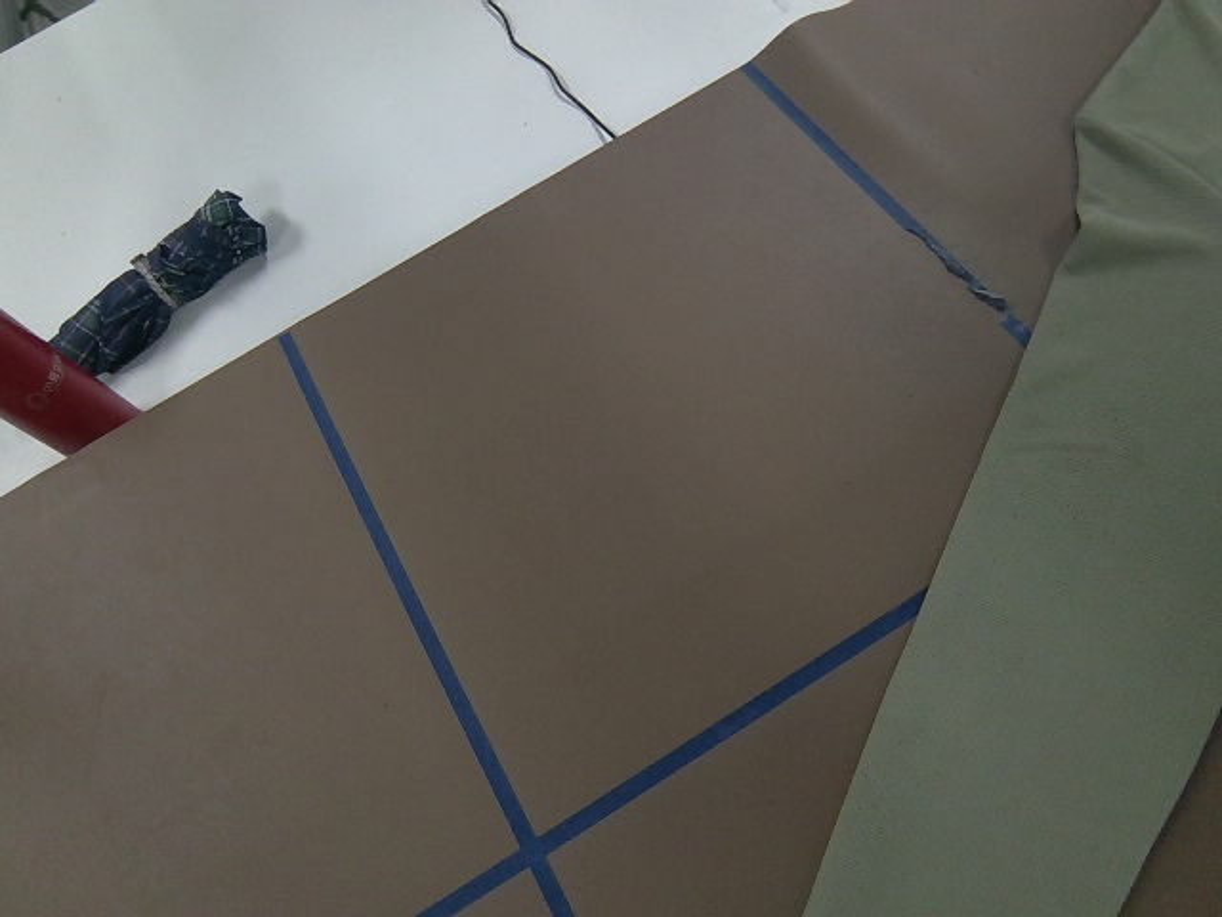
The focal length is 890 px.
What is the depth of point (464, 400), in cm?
59.1
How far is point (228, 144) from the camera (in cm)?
89.1
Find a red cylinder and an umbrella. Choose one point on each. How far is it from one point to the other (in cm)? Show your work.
Red cylinder: at (52, 400), depth ≈ 65.7 cm
Umbrella: at (121, 323), depth ≈ 77.3 cm
Offset in the image plane ≈ 7.6 cm
Depth offset = 77.3 − 65.7 = 11.6 cm
Distance = √(offset in the image plane² + depth offset²) = √(7.6² + 11.6²) = 13.9 cm
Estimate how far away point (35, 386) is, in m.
0.643
